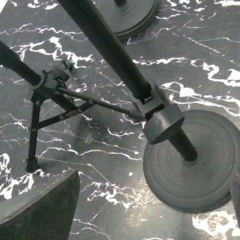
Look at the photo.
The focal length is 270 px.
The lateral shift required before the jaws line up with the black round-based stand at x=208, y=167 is 53 mm to the right.
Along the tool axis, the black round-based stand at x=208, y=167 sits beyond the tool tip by 80 mm.
